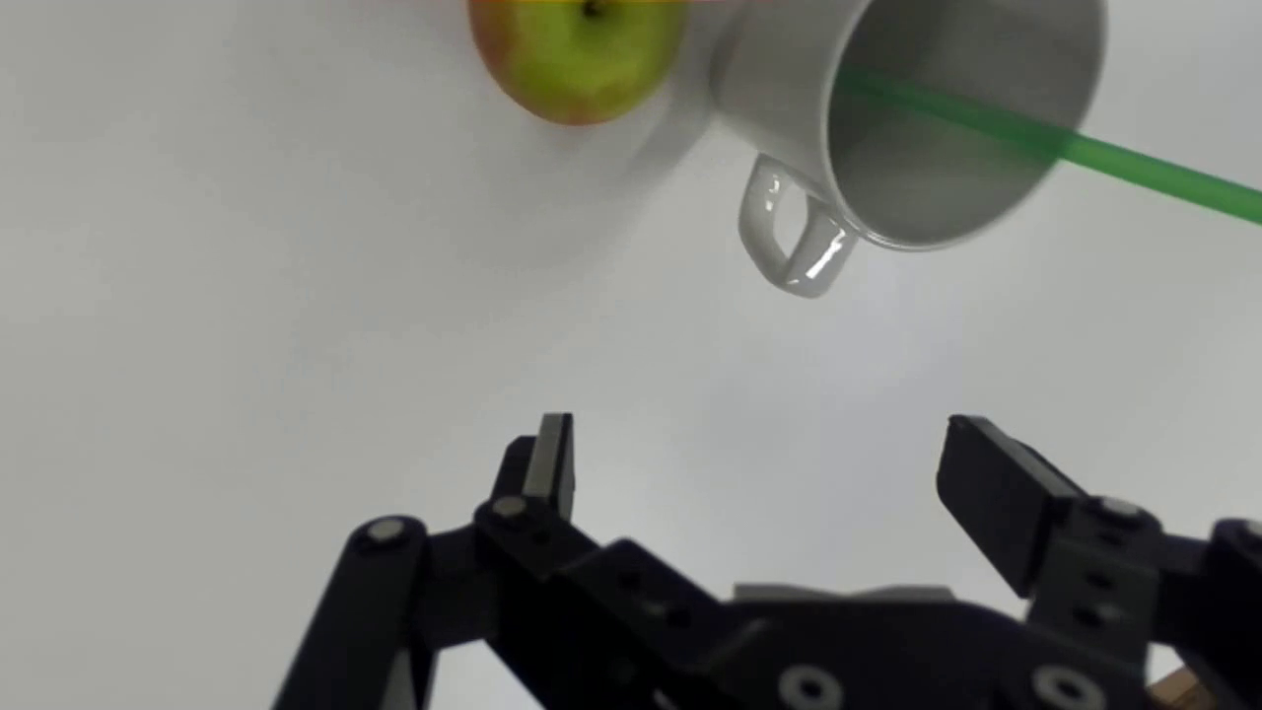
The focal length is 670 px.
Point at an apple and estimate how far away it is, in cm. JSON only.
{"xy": [581, 63], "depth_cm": 19.4}
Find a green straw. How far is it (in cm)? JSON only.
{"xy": [1153, 173], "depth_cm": 16.8}
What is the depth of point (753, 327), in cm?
32.8
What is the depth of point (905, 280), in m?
0.339
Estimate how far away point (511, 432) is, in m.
0.319
